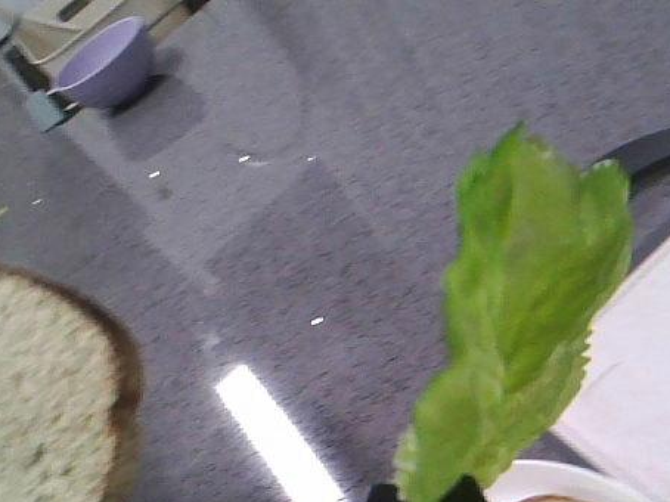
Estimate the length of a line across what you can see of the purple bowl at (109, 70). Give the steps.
Real size ~ 11.3 cm
Edges: (79, 101), (146, 33)
Apparent size = sqrt((146 - 79)**2 + (101 - 33)**2) = 95 px
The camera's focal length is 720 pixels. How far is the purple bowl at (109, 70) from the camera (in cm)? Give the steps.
Distance from the camera = focal length * real size / apparent size = 720 * 11.3 / 95 = 85.6 cm
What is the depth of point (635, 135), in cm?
44.0
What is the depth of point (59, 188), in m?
0.815
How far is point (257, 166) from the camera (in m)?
0.636
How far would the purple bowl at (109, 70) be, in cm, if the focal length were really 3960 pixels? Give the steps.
Distance from the camera = focal length * real size / apparent size = 3960 * 11.3 / 95 = 471.0 cm
